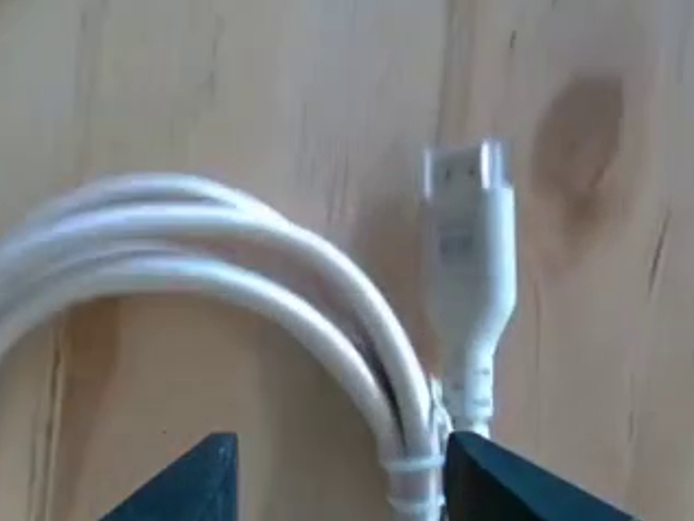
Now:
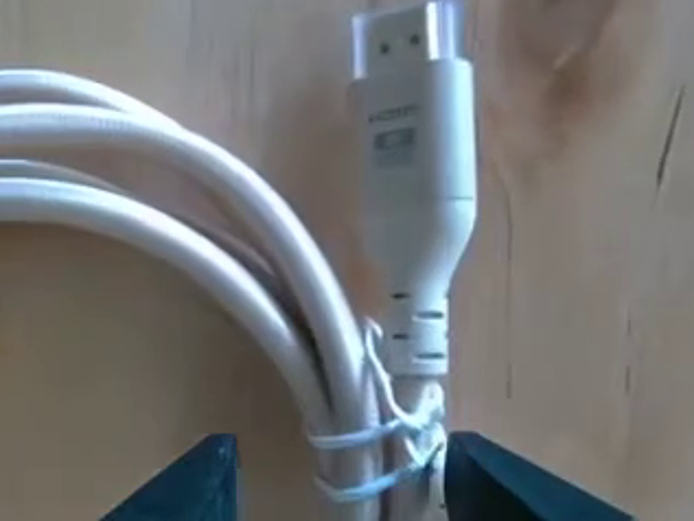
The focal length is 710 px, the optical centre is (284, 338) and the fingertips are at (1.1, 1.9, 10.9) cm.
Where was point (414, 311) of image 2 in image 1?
[469, 369]
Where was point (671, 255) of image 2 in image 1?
[662, 335]
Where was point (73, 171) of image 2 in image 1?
[204, 255]
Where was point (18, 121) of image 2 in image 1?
[163, 215]
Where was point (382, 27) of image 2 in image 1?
[446, 161]
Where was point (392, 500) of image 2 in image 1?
[447, 511]
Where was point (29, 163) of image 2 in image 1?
[169, 247]
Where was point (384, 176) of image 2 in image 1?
[447, 269]
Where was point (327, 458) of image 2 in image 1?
[397, 480]
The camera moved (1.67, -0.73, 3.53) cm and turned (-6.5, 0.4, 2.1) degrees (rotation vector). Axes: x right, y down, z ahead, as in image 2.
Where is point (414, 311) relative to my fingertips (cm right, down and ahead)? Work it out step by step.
In image 1: (469, 369)
Lens distortion: small
Without the rotation = (469, 369) rotated by (6.5, -0.4, -2.1) degrees = (464, 282)
Disparity in x = 464 - 414 = 50 px
Pixels from centre = 464 - 284 = 180 px
Depth = (focal length * move right - pixels from centre * move ahead) / disparity = (710 * 1.67 - 180 * 3.53) / 50 = (1185.7 - 635.4) / 50 = 550.3 / 50 = 11.0 cm
Right of the camera = (x - centre x) * depth / focal length = (414 - 284) * 11.0 / 710 = 2.0 cm
Down from the camera = (y - centre y) * depth / focal length = (311 - 338) * 11.0 / 710 = -0.4 cm
From the fingertips = (right, down, depth) - fingertips = (2.0, -0.4, 11.0) - (1.1, 1.9, 10.9) = (0.9, -2.3, 0.1) cm
Between the fingers? no
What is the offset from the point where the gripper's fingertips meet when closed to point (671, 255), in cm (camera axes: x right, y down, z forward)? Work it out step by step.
In image 1: (662, 335)
Lens distortion: small
Without the rotation = (662, 335) rotated by (6.5, -0.4, -2.1) degrees = (657, 240)
Disparity in y = 240 - 255 = -15 px
Pixels from centre = 240 - 338 = -98 px
Depth = (focal length * move down - pixels from centre * move ahead) / disparity = (710 * (-0.73) - (-98) * 3.53) / (-15) = (-518.3 - (-345.94)) / (-15) = -172.36 / (-15) = 11.5 cm
Right of the camera = (x - centre x) * depth / focal length = (671 - 284) * 11.5 / 710 = 6.3 cm
Down from the camera = (y - centre y) * depth / focal length = (255 - 338) * 11.5 / 710 = -1.3 cm
From the fingertips = (right, down, depth) - fingertips = (6.3, -1.3, 11.5) - (1.1, 1.9, 10.9) = (5.2, -3.2, 0.6) cm
Between the fingers? no
